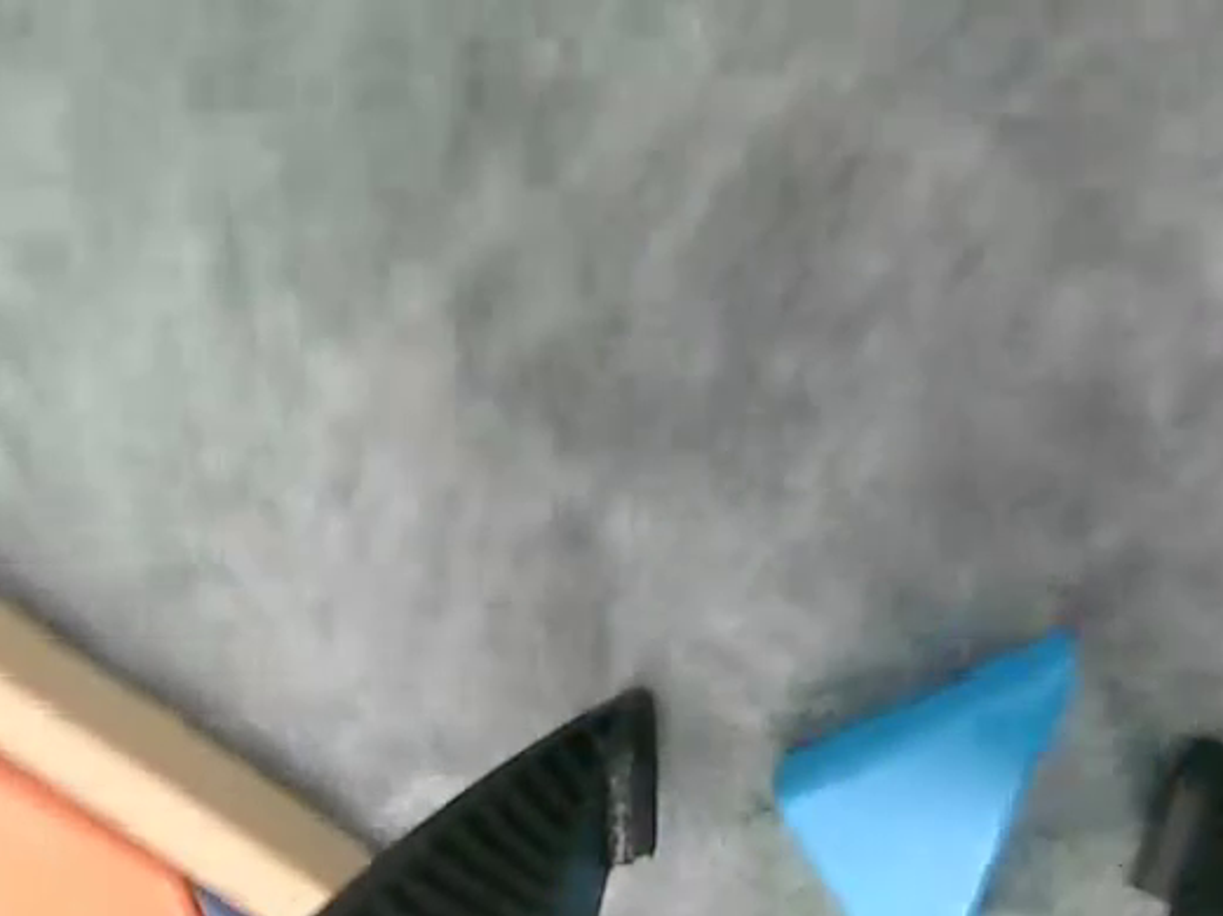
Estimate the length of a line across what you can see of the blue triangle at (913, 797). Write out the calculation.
Physical size ≈ 2.4 cm
Opposite edges: (797, 747), (1006, 838)
Apparent size = sqrt((1006 - 797)^2 + (838 - 747)^2) = 228 px
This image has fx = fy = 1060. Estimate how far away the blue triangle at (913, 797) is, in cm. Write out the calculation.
Depth = focal length * physical size / apparent size = 1060 * 2.4 / 228 = 11.2 cm
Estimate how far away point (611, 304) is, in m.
0.103
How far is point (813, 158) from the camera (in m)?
0.095
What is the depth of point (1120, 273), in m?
0.095
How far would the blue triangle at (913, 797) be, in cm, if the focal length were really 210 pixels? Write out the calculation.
Depth = focal length * physical size / apparent size = 210 * 2.4 / 228 = 2.2 cm
